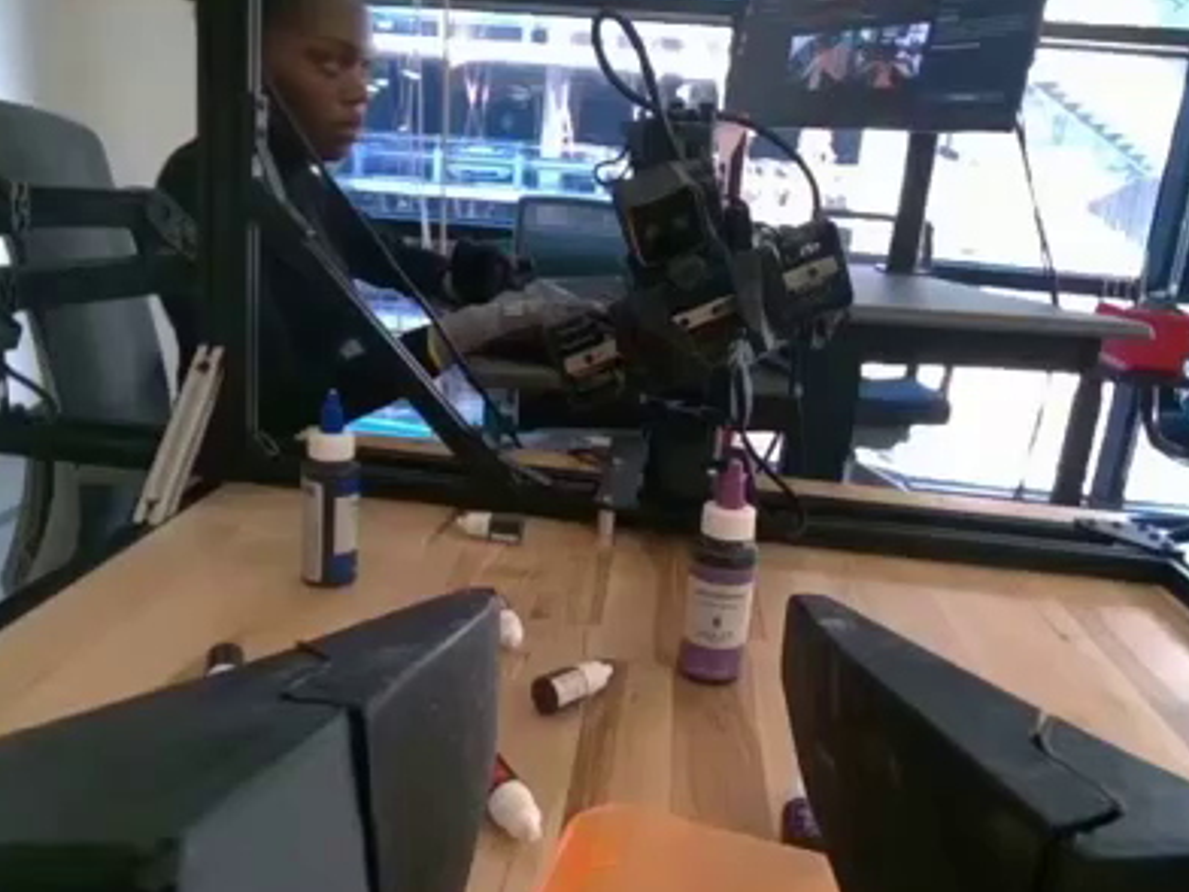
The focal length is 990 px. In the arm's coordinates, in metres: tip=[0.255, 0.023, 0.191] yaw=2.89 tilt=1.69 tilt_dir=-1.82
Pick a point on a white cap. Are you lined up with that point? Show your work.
White cap: at (514, 805)
Going straight down, the gripper lands: below the image
Gap right in the image ≈ -0.016 m
Gap up in the image ≈ 0.249 m
Image right, in the arm's axes = (cos(yaw), sin(yaw)) = (cos(2.89), sin(2.89)) = (-0.969, 0.249)
Image up, in the arm's axes = (-sin(yaw), cos(yaw)) = (-0.249, -0.969)
Move = gap right × image right + gap up × image up = -0.016 × (-0.969, 0.249) + 0.249 × (-0.249, -0.969) = (-0.046, -0.245) m
Goal = tip + move = (0.255, 0.023) + (-0.046, -0.245) = (0.209, -0.222) m
Distance to move = √((-0.046)² + (-0.245)²) = 0.249 m
Lined up (within 0.02 m)? 0.249 ≥ 0.02, so no
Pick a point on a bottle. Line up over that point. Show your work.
Bottle: at (729, 526)
Going straight down, the gripper lands: below the image
Gap right in the image ≈ 0.084 m
Gap up in the image ≈ 0.390 m
Image right, in the arm's axes = (cos(yaw), sin(yaw)) = (cos(2.89), sin(2.89)) = (-0.969, 0.249)
Image up, in the arm's axes = (-sin(yaw), cos(yaw)) = (-0.249, -0.969)
Move = gap right × image right + gap up × image up = 0.084 × (-0.969, 0.249) + 0.390 × (-0.249, -0.969) = (-0.179, -0.357) m
Goal = tip + move = (0.255, 0.023) + (-0.179, -0.357) = (0.076, -0.334) m
Distance to move = √((-0.179)² + (-0.357)²) = 0.399 m
Already lined up (within 0.02 m)? 0.399 ≥ 0.02, so no
